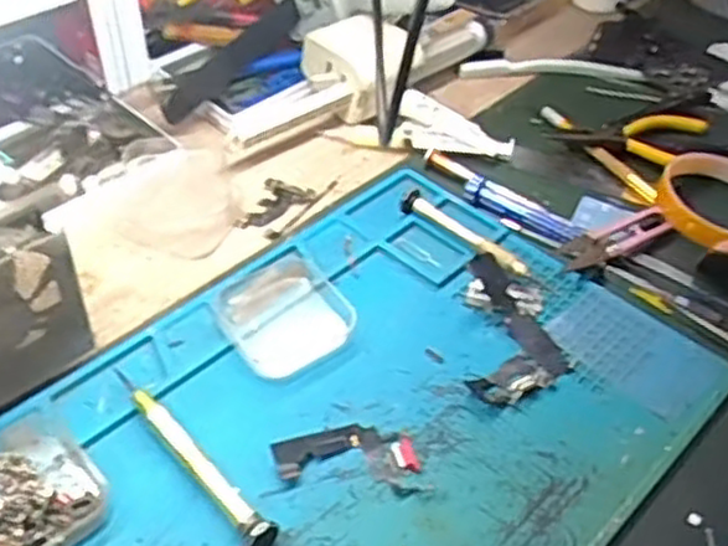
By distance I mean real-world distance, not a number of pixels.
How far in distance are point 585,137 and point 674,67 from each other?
0.128 meters

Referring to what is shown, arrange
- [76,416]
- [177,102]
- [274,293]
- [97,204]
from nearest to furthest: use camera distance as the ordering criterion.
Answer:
[76,416] → [274,293] → [97,204] → [177,102]

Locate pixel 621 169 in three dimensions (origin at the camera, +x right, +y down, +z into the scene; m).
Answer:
(0.175, -0.070, 0.571)

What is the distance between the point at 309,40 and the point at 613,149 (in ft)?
0.743

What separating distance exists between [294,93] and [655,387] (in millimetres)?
329

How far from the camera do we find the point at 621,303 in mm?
485

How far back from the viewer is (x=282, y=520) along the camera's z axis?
384mm

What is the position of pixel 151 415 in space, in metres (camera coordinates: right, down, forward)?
(-0.102, 0.068, 0.415)

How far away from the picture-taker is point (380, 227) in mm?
521

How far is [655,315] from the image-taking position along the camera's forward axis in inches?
18.76

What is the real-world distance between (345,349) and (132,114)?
258mm

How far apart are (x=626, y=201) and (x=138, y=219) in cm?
31.3

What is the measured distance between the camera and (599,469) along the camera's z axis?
40.3cm

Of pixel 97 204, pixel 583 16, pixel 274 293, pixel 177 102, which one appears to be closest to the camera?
pixel 274 293

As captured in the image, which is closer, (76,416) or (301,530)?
(301,530)

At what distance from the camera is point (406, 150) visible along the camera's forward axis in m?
0.586

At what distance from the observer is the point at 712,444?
417 millimetres

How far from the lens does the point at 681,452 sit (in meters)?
0.411

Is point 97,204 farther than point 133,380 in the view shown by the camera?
Yes

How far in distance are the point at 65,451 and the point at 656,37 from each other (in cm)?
52.9

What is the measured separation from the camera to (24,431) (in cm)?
41.1

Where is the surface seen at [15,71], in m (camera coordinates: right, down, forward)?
(-0.251, -0.146, 0.626)
